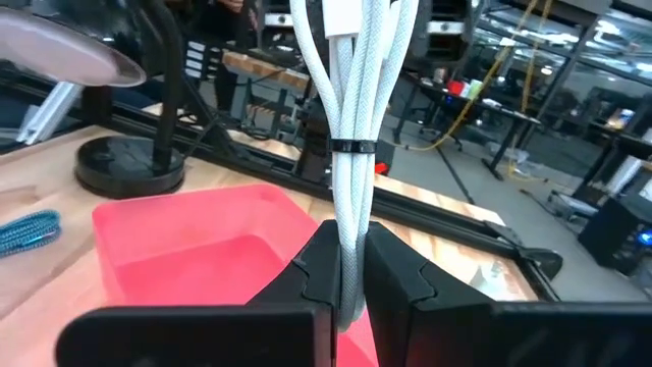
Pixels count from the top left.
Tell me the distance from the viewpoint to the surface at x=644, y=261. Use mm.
2560 mm
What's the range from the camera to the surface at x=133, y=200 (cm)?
28.9 cm
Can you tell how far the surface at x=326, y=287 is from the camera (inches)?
2.6 in
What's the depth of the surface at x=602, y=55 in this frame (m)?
3.673 m
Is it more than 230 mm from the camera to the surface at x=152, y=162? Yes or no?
yes
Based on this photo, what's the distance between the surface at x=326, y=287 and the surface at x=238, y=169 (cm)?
49.0 cm
